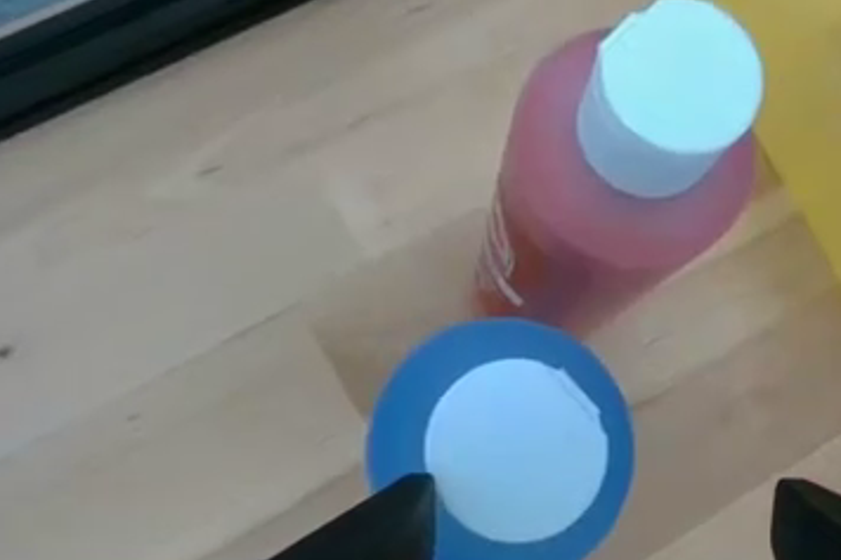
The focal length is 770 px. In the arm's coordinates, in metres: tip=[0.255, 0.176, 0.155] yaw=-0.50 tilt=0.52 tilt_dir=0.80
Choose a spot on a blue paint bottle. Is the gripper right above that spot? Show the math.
Blue paint bottle: at (499, 454)
Spot straight below the gripper: (578, 508)
Offset right in the image ≈ -0.014 m
Offset up in the image ≈ 0.008 m
Image right, in the arm's axes = (cos(yaw), sin(yaw)) = (cos(-0.50), sin(-0.50)) = (0.878, -0.479)
Image up, in the arm's axes = (-sin(yaw), cos(yaw)) = (0.479, 0.878)
Move = offset right × image right + offset up × image up = -0.014 × (0.878, -0.479) + 0.008 × (0.479, 0.878) = (-0.008, 0.014) m
Target = tip + move = (0.255, 0.176) + (-0.008, 0.014) = (0.247, 0.190) m
Length of the move = √((-0.008)² + 0.014²) = 0.016 m
Lined up (within 0.02 m)? 0.016 < 0.02, so yes
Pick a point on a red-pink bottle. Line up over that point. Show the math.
Red-pink bottle: at (629, 168)
Spot straight below the gripper: (578, 508)
Offset right in the image ≈ 0.010 m
Offset up in the image ≈ 0.058 m
Image right, in the arm's axes = (cos(yaw), sin(yaw)) = (cos(-0.50), sin(-0.50)) = (0.878, -0.479)
Image up, in the arm's axes = (-sin(yaw), cos(yaw)) = (0.479, 0.878)
Move = offset right × image right + offset up × image up = 0.010 × (0.878, -0.479) + 0.058 × (0.479, 0.878) = (0.037, 0.046) m
Target = tip + move = (0.255, 0.176) + (0.037, 0.046) = (0.292, 0.222) m
Length of the move = √(0.037² + 0.046²) = 0.059 m
Lined up before the move (within 0.02 m)? 0.059 ≥ 0.02, so no
